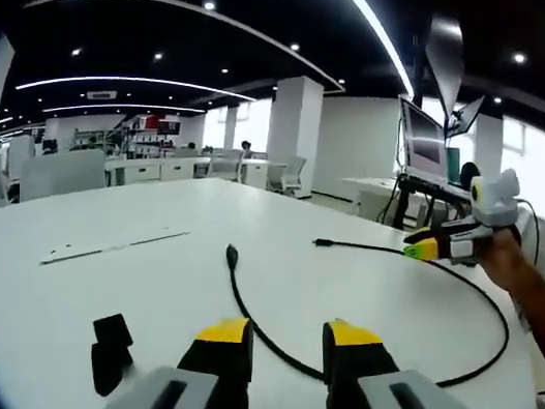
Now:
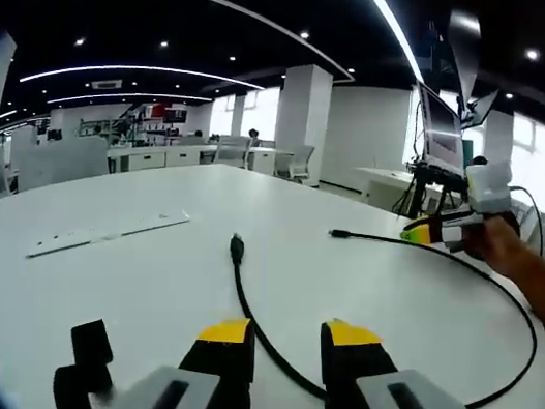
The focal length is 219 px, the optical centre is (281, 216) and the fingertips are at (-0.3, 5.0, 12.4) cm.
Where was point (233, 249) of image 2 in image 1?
[228, 257]
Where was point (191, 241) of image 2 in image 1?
[191, 252]
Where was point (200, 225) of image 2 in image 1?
[198, 236]
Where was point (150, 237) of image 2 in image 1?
[154, 248]
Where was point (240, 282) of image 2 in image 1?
[236, 285]
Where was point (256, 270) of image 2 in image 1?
[251, 276]
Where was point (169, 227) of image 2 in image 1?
[172, 238]
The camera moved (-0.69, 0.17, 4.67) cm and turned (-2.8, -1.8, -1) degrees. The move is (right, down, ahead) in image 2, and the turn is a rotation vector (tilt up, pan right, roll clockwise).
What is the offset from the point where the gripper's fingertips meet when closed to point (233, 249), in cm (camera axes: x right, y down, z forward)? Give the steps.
Match in image 1: (228, 257)
Lens distortion: small
With the camera's turn undone = (228, 257) rotated by (2.8, 1.8, 1) degrees = (235, 245)
Disparity in y = 245 - 249 = -4 px, too small to triangulate
Depth by eye ≈ 25.4 cm
Right of the camera ≈ -5.7 cm
Down from the camera ≈ 3.9 cm
Offset = (right, down, depth) - fingertips = (-5.7, 3.9, 25.4) - (-0.3, 5.0, 12.4) = (-5.4, -1.1, 13.0) cm
Would closing now pinch that exact spot? no
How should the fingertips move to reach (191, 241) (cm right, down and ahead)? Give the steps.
Match in image 1: (191, 252)
Lens distortion: too large to triangulate
Depth by eye ≈ 27.8 cm
Right of the camera ≈ -12.1 cm
Down from the camera ≈ 3.4 cm
Offset = (right, down, depth) - fingertips = (-12.1, 3.4, 27.8) - (-0.3, 5.0, 12.4) = (-11.8, -1.6, 15.4) cm
Would closing now pinch that exact spot? no
